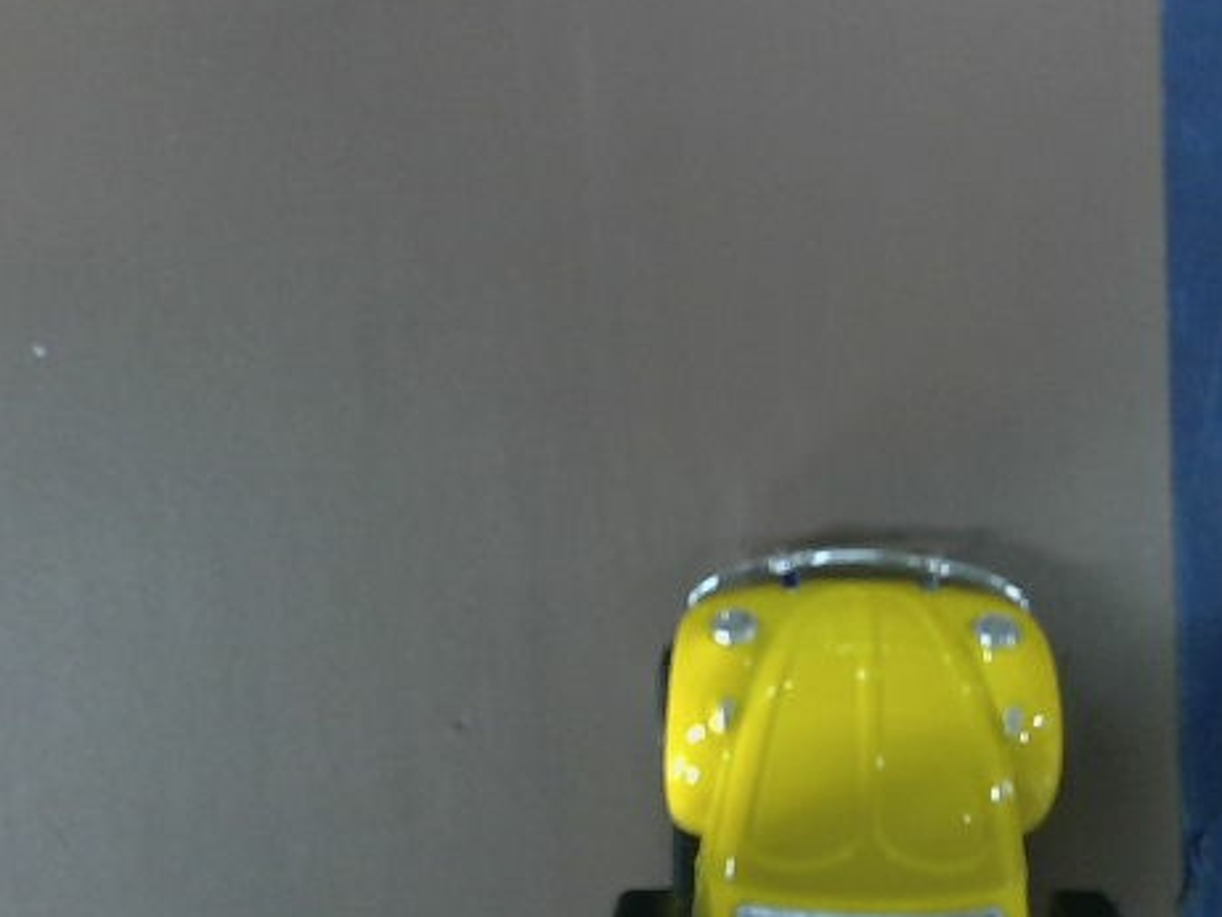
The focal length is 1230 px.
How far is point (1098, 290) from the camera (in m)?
0.167
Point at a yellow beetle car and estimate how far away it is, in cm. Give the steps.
Pixel: (860, 701)
Edge pixels: (697, 848), (1023, 860)
Size in the image = sqrt((1023 - 697)**2 + (860 - 848)**2) = 326 px
Real size ~ 3.6 cm
Distance from the camera = focal length * real size / size in the image = 1230 * 3.6 / 326 = 13.6 cm
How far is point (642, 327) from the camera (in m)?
0.165
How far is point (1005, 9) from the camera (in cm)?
16.3
